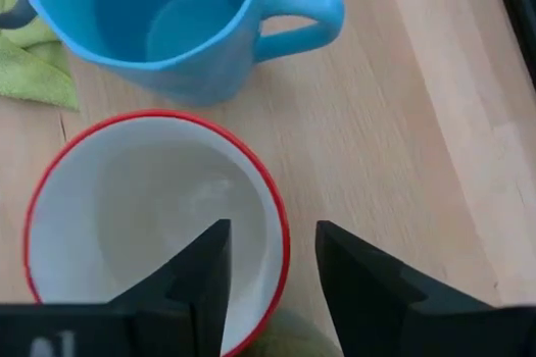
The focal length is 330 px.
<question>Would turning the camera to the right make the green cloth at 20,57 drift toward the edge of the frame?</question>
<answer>yes</answer>
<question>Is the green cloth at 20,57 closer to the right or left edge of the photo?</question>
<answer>left</answer>
